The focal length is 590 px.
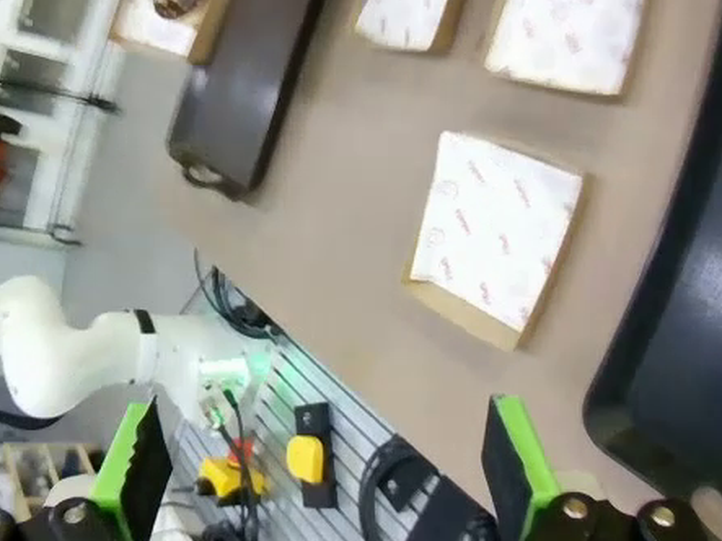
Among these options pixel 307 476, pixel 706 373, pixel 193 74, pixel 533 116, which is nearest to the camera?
pixel 706 373

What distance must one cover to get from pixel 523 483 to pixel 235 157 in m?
0.726

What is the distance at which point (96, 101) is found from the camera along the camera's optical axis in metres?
3.613

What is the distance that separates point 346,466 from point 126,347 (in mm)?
362

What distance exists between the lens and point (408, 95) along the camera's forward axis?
0.563 meters

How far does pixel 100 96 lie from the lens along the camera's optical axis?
3.634 meters

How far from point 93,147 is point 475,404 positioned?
396.5cm

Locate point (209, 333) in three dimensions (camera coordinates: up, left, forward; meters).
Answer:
(-0.101, 0.241, 0.919)

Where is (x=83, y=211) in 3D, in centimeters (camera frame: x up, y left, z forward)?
(40.6, 191.8, 377.5)

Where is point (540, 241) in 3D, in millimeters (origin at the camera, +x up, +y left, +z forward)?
(21, -140, 447)

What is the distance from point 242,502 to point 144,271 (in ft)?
7.543

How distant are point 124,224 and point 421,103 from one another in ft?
9.818

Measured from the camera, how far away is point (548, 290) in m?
0.439

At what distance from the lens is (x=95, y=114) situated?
3.686 metres

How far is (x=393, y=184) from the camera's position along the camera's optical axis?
1.864 ft

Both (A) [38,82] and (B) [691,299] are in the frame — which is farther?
(A) [38,82]

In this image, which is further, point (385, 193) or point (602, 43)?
point (385, 193)

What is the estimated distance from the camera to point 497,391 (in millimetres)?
463

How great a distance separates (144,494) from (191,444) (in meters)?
0.948

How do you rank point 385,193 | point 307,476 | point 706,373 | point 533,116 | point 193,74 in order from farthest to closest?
1. point 193,74
2. point 307,476
3. point 385,193
4. point 533,116
5. point 706,373

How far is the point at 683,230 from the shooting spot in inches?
13.93

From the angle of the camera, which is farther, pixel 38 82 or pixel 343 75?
pixel 38 82

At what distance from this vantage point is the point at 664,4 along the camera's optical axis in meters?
0.376
